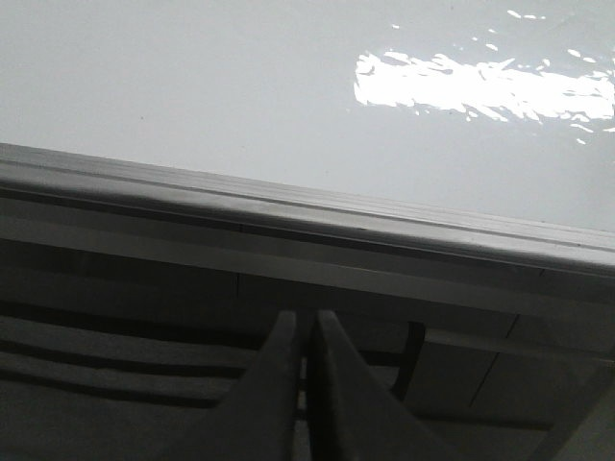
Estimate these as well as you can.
(1) Can you tell how far the whiteboard at pixel (192, 86) is from the camera (inches)?
Solution: 9.7 in
(2) What's the range from the camera to pixel (258, 185) (inches)?
Solution: 9.4 in
(3) Let me know the depth of pixel (38, 188). (Unit: inches)
Solution: 9.1 in
(4) What distance is pixel (501, 149) from the camera at (inches)?
Solution: 9.6 in
(5) Which of these is closer to the viewer: pixel (189, 434) or pixel (114, 68)?
Solution: pixel (189, 434)
(6) How far into the scene is pixel (38, 165), counting from the camera (inches)?
Solution: 9.2 in
(7) What's the camera's distance to pixel (539, 164) (inches)?
Solution: 9.6 in
